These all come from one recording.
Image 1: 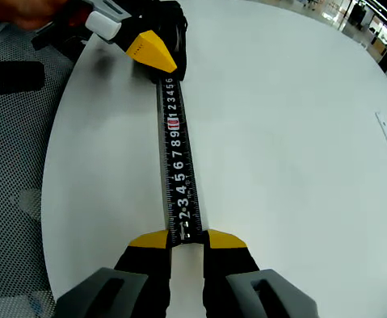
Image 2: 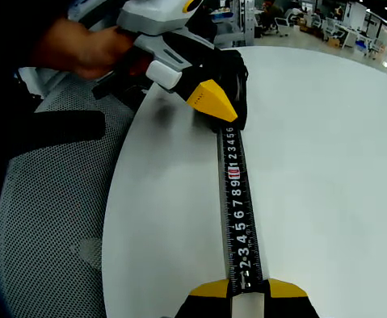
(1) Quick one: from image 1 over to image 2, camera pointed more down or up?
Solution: Up.
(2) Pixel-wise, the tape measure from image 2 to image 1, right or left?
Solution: Left.
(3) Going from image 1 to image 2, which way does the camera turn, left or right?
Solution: Left.
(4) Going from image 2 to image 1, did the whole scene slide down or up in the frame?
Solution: Up.
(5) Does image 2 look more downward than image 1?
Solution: No.
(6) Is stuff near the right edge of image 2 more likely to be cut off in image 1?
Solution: No.
